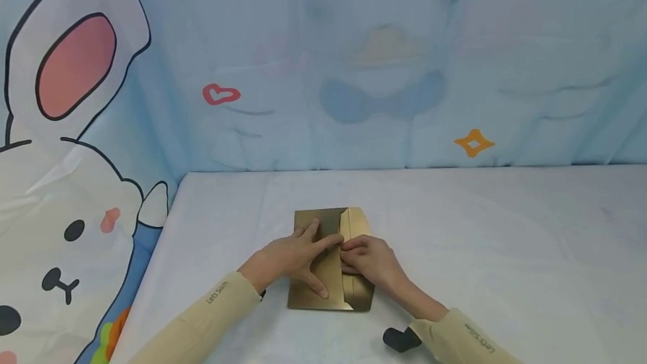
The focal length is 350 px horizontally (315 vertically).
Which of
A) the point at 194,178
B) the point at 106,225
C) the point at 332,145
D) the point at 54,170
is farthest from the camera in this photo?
the point at 194,178

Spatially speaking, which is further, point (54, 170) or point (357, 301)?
point (357, 301)

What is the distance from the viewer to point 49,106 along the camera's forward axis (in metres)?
0.429

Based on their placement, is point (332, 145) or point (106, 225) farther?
point (332, 145)

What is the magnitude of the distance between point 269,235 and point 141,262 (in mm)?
265

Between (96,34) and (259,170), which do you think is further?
(259,170)

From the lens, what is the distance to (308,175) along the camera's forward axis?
82.9 centimetres

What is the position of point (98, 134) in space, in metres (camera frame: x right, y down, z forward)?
(-0.362, -0.085, 0.514)

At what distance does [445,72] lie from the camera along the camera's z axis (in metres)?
0.594

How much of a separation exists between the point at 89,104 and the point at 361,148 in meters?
0.532

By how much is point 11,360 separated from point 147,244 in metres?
0.334

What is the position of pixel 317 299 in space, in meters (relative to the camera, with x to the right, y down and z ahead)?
(-0.012, 0.222, 0.628)

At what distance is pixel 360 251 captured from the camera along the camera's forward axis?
65.8cm

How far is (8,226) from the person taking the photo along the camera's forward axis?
1.238 ft

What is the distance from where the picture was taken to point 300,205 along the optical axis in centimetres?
77.5

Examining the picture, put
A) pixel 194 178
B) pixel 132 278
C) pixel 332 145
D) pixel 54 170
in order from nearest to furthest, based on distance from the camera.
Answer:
pixel 54 170, pixel 132 278, pixel 332 145, pixel 194 178

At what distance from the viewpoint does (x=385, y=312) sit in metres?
0.624

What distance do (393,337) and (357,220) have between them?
0.234 meters

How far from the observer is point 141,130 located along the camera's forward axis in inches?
25.33

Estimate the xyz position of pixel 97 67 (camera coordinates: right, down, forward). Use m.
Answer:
(-0.341, -0.193, 0.477)

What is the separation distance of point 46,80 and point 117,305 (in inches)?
17.22

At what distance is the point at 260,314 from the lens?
2.031ft

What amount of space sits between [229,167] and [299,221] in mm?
243
